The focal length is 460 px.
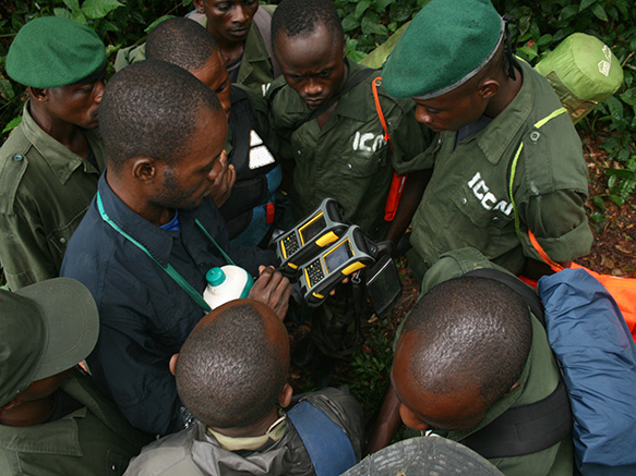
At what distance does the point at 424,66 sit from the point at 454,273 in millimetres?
910

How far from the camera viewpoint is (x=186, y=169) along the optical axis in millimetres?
1825

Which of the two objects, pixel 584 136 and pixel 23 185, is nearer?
pixel 23 185

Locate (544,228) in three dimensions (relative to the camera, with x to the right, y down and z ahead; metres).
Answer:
(1.06, -0.05, 2.14)

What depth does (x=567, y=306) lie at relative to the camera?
1723 millimetres

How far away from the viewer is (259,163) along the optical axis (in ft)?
9.20

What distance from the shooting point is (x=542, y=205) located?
208cm

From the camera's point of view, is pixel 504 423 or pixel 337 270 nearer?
pixel 504 423

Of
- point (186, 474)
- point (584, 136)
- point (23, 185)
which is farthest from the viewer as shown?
point (584, 136)

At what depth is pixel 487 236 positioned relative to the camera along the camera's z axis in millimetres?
2546

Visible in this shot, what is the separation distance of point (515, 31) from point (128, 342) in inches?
181

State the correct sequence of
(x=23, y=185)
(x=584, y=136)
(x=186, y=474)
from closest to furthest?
(x=186, y=474) → (x=23, y=185) → (x=584, y=136)

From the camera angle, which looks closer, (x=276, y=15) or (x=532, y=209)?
(x=532, y=209)

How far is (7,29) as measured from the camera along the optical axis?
15.0 feet

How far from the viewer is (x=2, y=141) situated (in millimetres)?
4715

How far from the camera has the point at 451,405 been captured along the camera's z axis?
1.45 m

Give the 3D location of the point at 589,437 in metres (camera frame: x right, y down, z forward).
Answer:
(0.89, 0.66, 1.50)

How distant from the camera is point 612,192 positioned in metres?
4.18

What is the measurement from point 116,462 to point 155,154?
4.31 ft

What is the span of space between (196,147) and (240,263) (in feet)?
3.09

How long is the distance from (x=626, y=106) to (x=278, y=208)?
12.1ft

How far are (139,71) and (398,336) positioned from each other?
1.44 metres

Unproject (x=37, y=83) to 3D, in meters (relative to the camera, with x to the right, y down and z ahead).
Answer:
(-1.43, -0.79, 2.36)
